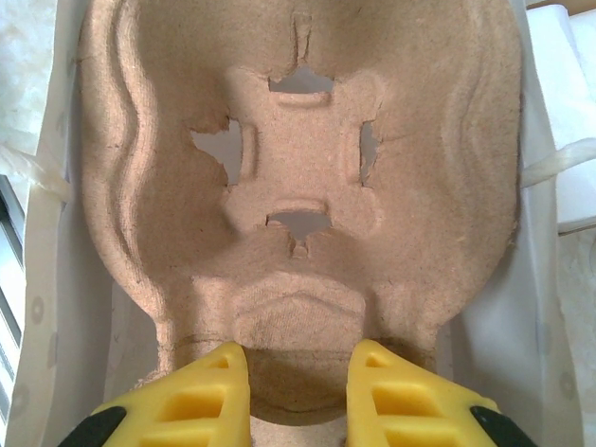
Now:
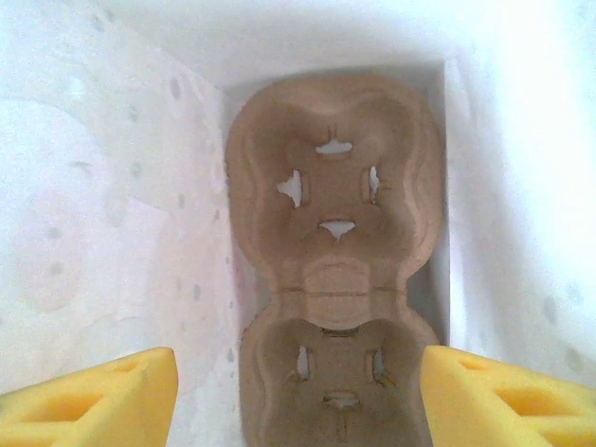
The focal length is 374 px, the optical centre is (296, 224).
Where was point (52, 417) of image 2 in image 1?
on the gripper
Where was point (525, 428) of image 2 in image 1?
on the gripper
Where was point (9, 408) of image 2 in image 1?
on the gripper
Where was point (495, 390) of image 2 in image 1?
on the gripper
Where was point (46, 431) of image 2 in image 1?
on the gripper
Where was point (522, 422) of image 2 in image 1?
on the gripper
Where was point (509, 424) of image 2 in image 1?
on the gripper
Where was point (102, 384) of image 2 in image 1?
on the gripper
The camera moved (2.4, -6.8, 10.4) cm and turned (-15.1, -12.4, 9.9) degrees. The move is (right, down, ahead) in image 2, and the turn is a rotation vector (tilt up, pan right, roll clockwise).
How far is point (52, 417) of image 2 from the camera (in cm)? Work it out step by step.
Match in image 1: it moves with the camera, so can't triangulate
Estimated depth: about 7.0 cm
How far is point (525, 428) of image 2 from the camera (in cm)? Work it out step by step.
Match in image 1: it moves with the camera, so can't triangulate
Estimated depth: about 5.7 cm
